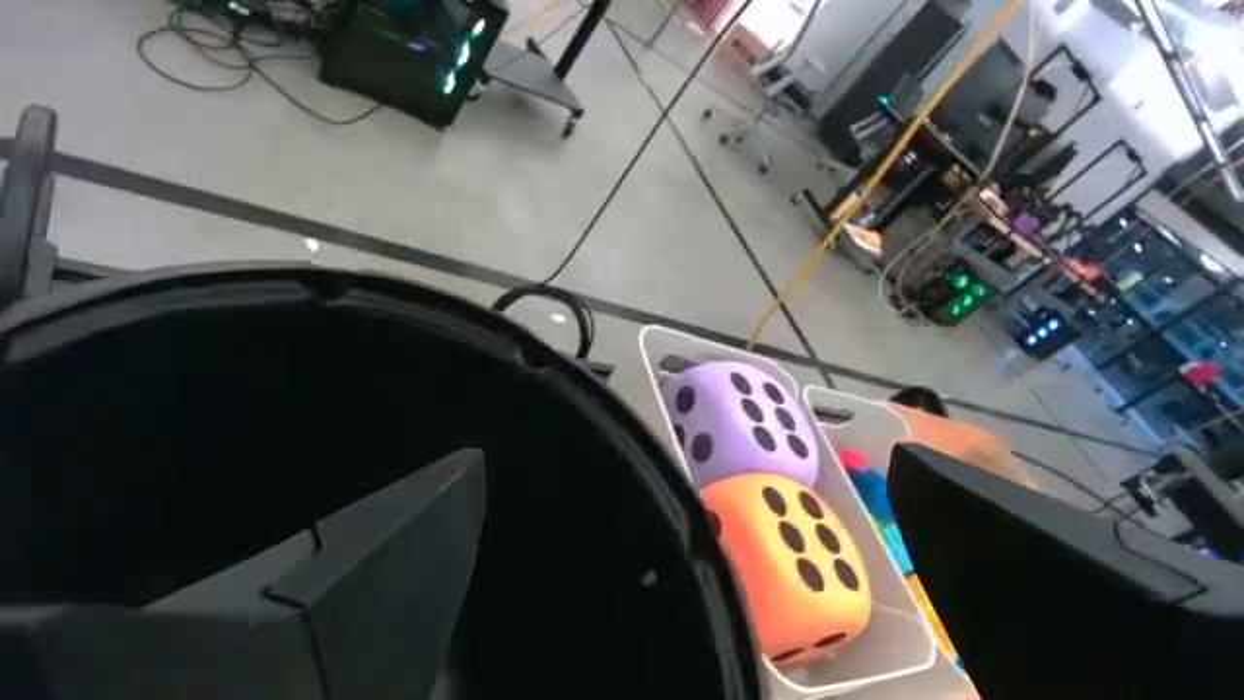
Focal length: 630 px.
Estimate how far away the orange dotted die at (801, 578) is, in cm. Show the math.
Actual span ~ 9.1 cm
Edge pixels: (760, 474), (831, 653)
Apparent span = sqrt((831 - 760)**2 + (653 - 474)**2) = 193 px
Distance from the camera = focal length * actual span / apparent span = 630 * 9.1 / 193 = 29.7 cm
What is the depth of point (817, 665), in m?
0.32
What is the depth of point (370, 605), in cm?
6.9
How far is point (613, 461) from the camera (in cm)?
19.6
